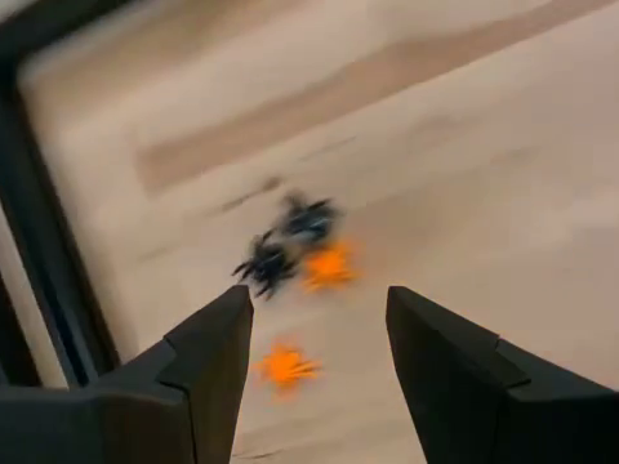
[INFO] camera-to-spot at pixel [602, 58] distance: 18.5 centimeters.
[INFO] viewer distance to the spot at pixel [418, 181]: 19.6 centimeters.
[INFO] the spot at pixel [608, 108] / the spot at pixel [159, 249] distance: 21.7 centimeters.
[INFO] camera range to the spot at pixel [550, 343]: 19.4 centimeters.
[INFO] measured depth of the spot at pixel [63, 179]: 21.7 centimeters.
